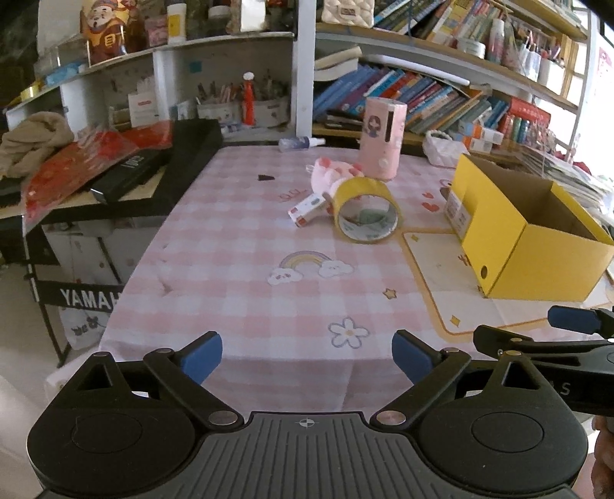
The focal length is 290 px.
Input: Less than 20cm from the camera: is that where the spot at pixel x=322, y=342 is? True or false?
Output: false
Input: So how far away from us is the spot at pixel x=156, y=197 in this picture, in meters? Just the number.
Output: 0.467
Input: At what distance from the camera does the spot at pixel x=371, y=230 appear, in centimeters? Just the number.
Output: 40.4
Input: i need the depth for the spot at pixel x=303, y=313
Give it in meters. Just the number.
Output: 0.298
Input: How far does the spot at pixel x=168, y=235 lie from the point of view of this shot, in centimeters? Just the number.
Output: 39.1
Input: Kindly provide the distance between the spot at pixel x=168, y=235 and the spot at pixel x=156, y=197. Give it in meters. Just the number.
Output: 0.132
